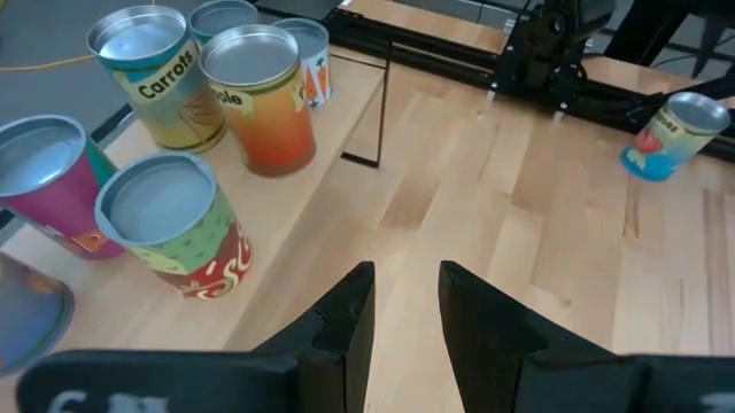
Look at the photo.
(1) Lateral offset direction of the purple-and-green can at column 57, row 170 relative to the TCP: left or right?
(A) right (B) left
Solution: B
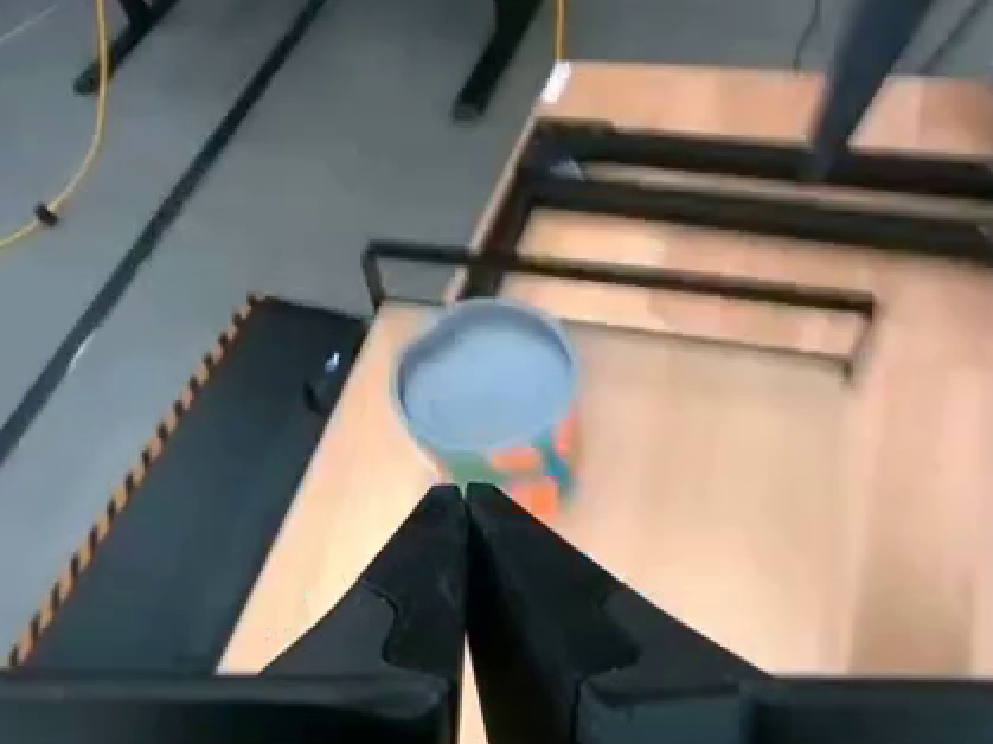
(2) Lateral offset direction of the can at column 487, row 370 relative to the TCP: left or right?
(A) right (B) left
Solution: A
